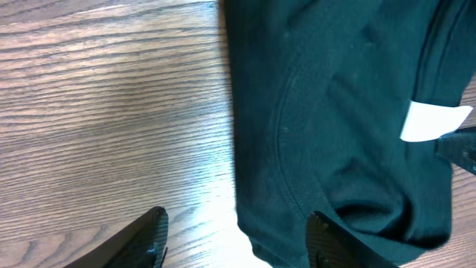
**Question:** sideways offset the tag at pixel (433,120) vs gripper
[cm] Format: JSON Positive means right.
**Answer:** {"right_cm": 17.0}

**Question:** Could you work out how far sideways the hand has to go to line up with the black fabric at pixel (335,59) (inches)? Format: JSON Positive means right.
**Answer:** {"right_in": 2.8}

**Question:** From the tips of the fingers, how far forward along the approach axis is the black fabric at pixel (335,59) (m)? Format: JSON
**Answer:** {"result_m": 0.110}

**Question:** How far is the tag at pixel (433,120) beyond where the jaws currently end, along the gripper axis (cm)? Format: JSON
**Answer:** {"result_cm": 12.2}

